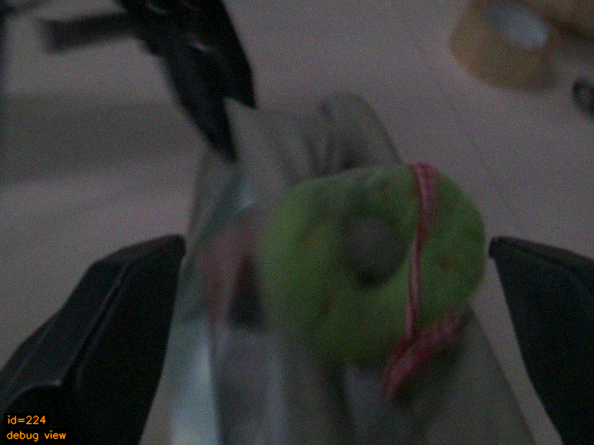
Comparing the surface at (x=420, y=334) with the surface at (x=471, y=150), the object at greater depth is the surface at (x=471, y=150).
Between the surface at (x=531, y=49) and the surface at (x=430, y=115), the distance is 130 mm.
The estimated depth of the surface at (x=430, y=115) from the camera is 405 mm.
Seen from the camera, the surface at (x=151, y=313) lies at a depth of 81 mm.
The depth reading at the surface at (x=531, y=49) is 428 mm.
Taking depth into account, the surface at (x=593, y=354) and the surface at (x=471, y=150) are 353 mm apart.
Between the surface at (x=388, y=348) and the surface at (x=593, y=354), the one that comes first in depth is the surface at (x=593, y=354).
